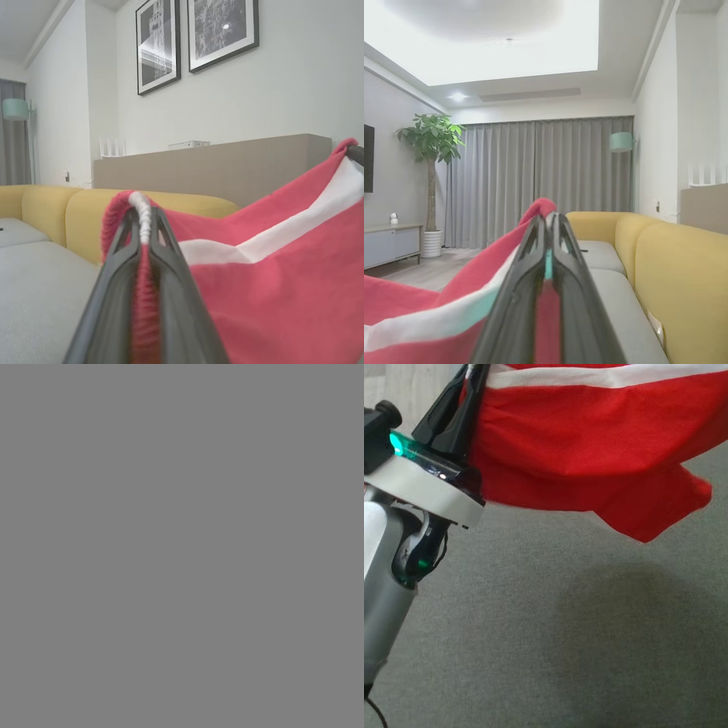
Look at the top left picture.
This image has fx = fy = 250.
the spot at (x=64, y=41) z-depth (feet)	7
estimated depth of the spot at (x=257, y=15) (feet)	4
distance from camera to the spot at (x=195, y=39) (feet)	5
dist the spot at (x=74, y=56) to the spot at (x=257, y=15) (feet)	5
the spot at (x=62, y=44) camera depth (feet)	7
nearest to cam (the spot at (x=74, y=56)|the spot at (x=346, y=209))	spot at (x=346, y=209)
